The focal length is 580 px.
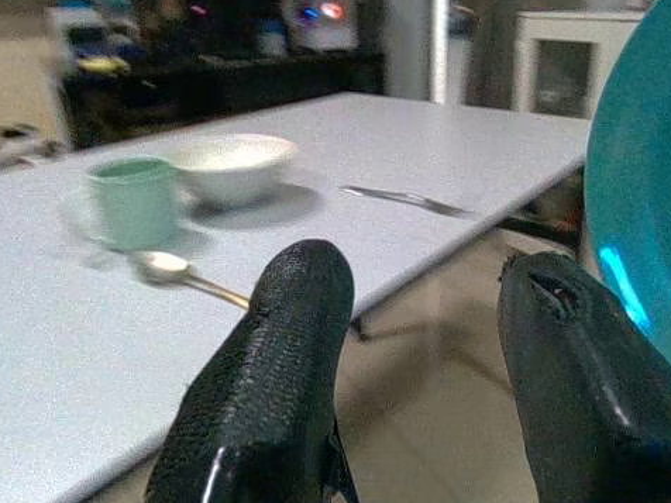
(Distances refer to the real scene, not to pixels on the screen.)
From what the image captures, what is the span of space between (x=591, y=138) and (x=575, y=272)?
0.16 m

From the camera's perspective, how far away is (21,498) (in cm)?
29.7

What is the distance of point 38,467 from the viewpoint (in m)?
0.32

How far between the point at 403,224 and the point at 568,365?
0.51 meters

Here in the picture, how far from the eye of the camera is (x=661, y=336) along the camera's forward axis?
0.20m

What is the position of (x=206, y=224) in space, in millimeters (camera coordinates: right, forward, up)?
(-131, 600, 28)

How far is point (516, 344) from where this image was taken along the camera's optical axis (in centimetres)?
9.1

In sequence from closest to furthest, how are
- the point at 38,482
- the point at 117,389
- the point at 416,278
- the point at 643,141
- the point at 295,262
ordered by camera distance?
the point at 295,262
the point at 643,141
the point at 38,482
the point at 117,389
the point at 416,278

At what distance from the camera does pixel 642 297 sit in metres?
0.21

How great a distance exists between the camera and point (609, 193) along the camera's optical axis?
0.22 metres

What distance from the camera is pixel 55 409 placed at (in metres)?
0.35

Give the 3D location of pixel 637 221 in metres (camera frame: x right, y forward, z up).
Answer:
(0.120, 0.220, 0.012)

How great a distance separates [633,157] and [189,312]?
0.33 meters

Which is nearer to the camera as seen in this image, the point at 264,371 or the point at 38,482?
the point at 264,371

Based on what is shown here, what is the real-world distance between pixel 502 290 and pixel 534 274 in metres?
0.02

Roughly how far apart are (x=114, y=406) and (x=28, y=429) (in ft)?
0.15

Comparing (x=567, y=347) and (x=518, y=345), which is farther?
(x=518, y=345)

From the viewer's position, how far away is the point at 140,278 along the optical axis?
1.629 ft

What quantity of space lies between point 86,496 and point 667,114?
0.31m

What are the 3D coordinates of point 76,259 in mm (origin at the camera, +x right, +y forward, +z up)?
(-232, 537, -7)

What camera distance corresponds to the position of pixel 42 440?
0.33 metres

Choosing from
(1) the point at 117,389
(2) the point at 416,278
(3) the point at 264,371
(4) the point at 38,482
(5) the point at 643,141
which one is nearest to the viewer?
(3) the point at 264,371

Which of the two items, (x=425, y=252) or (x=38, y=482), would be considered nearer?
(x=38, y=482)
